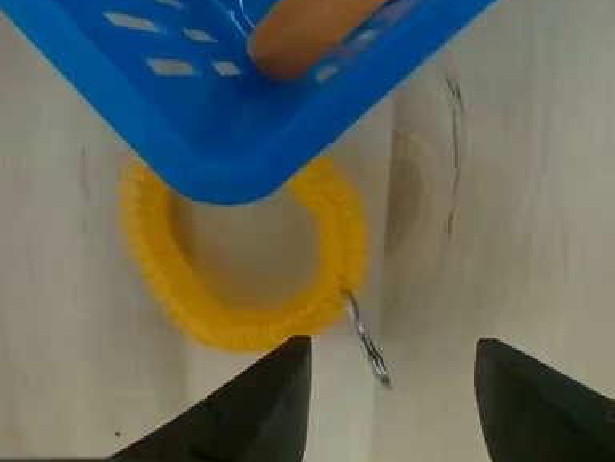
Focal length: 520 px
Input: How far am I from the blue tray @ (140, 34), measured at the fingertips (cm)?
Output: 7.5
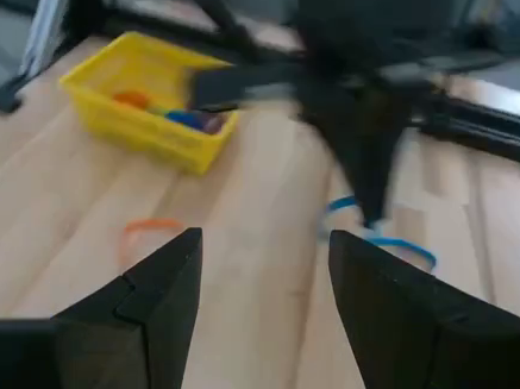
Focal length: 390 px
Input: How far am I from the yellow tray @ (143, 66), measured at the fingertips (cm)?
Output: 35.8
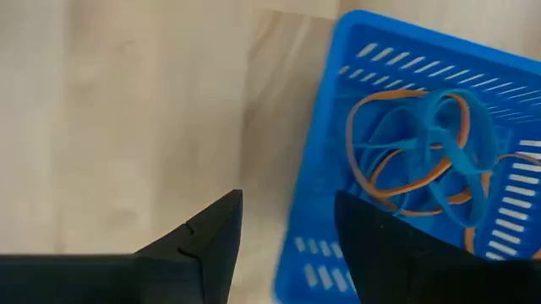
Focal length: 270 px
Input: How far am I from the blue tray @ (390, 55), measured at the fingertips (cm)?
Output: 7.5
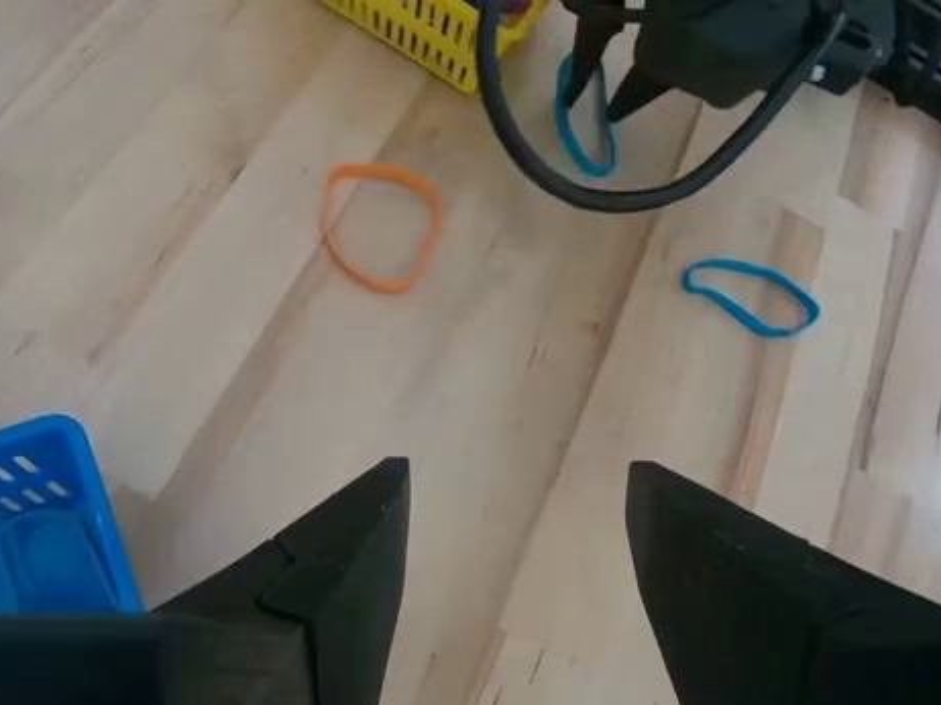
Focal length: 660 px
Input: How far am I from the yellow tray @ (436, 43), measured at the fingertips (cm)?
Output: 26.7
